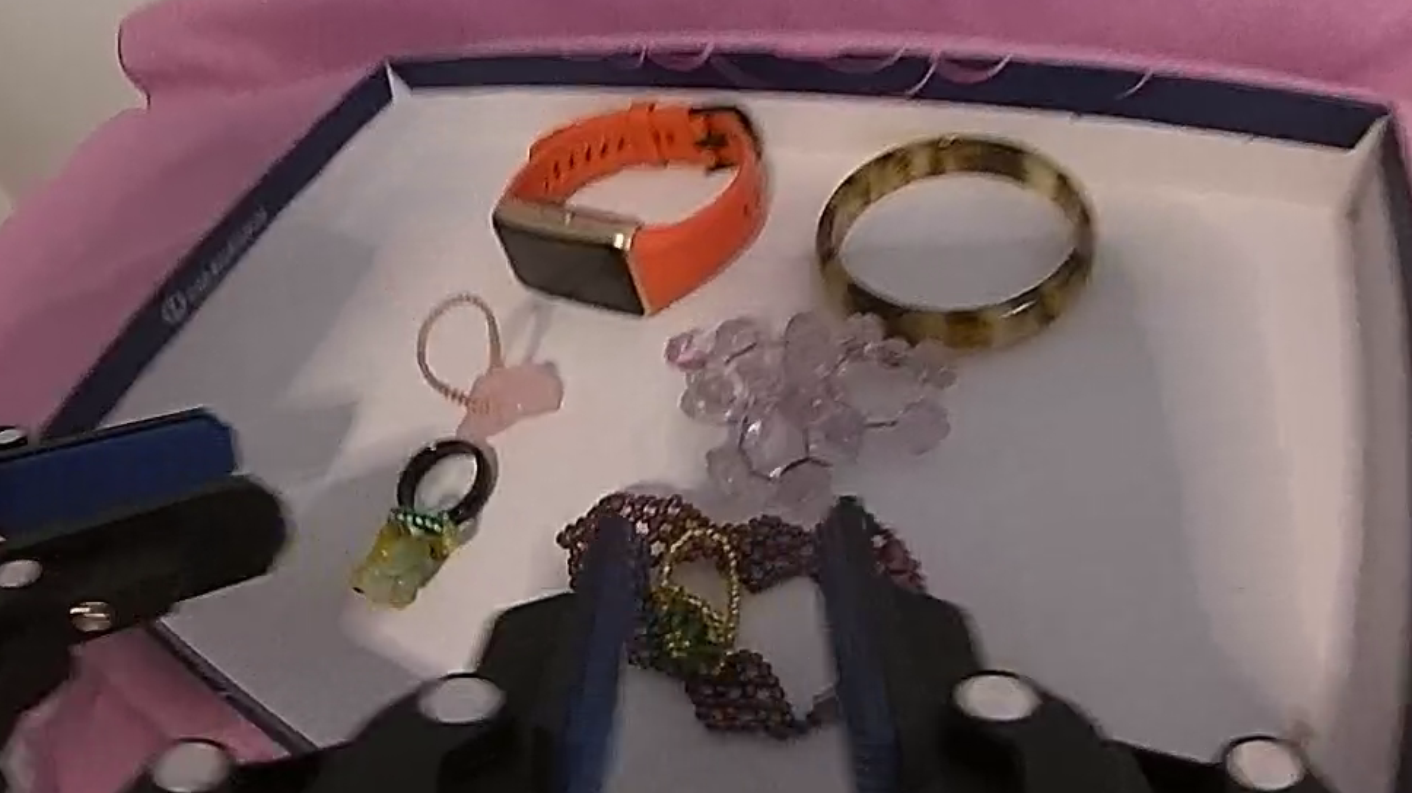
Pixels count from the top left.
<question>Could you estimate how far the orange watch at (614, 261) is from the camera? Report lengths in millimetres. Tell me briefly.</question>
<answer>From the lens, the orange watch at (614, 261) is about 193 millimetres away.</answer>
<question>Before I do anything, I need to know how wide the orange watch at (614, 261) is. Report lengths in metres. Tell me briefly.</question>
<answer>The true width of the orange watch at (614, 261) is 0.063 metres.</answer>
